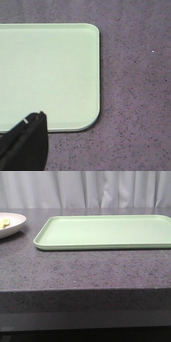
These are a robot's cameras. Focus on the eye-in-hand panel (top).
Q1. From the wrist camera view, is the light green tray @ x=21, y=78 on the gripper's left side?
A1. Yes

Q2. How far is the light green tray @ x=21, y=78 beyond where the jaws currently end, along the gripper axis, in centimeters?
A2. Close to 28.1 cm.

